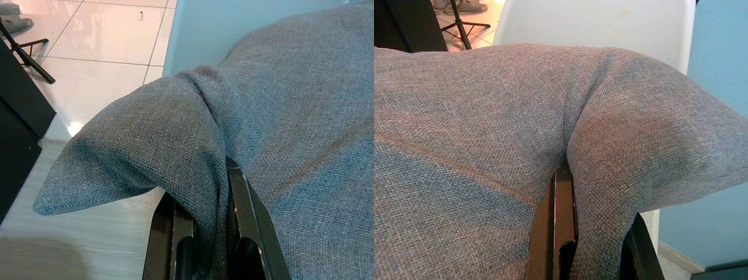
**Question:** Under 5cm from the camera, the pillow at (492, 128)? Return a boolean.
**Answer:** false

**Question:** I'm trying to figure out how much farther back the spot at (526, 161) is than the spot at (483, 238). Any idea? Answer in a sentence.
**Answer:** My estimate is 2.1cm.

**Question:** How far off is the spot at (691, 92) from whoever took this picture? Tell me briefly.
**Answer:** 10.2cm from the camera.

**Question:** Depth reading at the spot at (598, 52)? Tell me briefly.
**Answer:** Maybe 12.6cm.

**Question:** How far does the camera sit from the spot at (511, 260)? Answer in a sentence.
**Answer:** The depth is 7.7cm.

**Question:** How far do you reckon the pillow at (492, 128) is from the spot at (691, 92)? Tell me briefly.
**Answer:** Best guess: 8.7cm.

